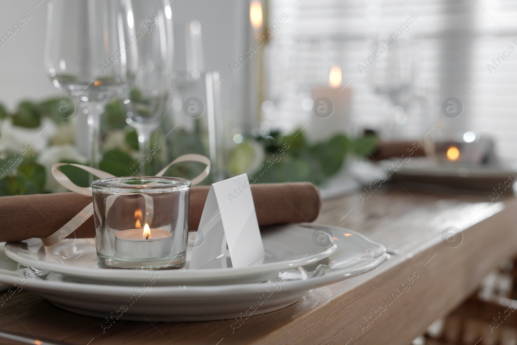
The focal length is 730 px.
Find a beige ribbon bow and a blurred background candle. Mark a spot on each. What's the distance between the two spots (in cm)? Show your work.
Beige ribbon bow: pixel (106, 175), depth ~ 54.4 cm
Blurred background candle: pixel (331, 110), depth ~ 119.4 cm
Gap across the image ~ 25.4 cm
Depth gap = 119.4 - 54.4 = 65.0 cm
Distance = sqrt(gap across the image**2 + depth gap**2) = sqrt(25.4**2 + 65.0**2) = 69.8 cm
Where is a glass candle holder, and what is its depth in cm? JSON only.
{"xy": [141, 222], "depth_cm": 47.1}
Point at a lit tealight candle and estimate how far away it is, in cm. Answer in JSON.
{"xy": [142, 243], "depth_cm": 46.5}
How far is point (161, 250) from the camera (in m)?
0.468
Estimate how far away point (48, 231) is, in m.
0.493
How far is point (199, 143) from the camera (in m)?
0.819
